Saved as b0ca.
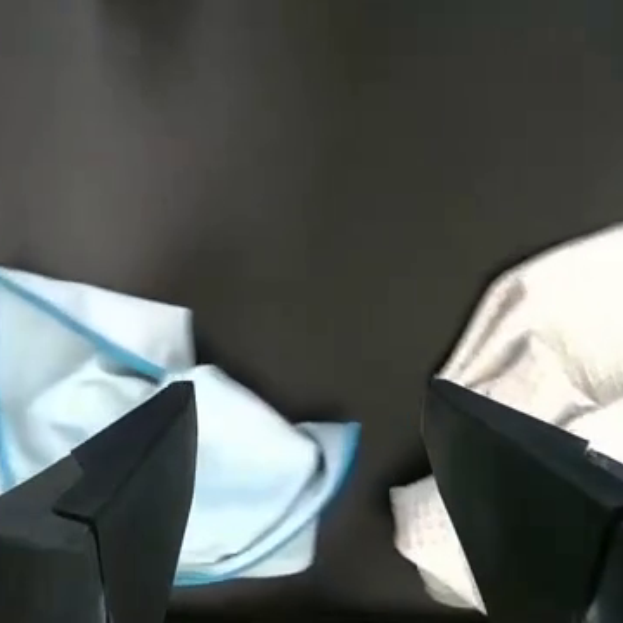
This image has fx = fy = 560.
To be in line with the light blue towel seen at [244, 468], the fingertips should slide 1.6 centimetres left.
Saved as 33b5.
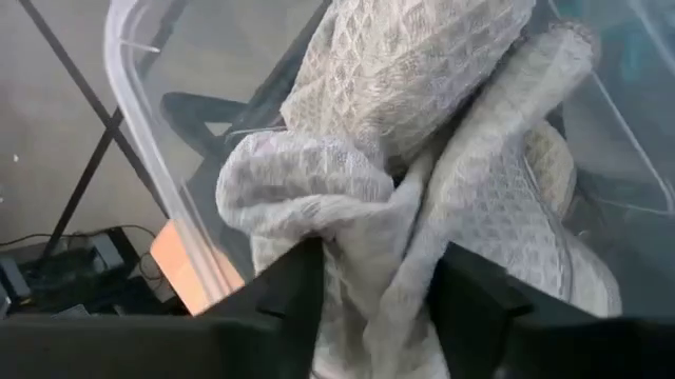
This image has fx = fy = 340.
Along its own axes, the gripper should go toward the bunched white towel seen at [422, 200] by 1.3 centimetres right and 2.1 centimetres up.
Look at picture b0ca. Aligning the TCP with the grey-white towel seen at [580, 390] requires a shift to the right.
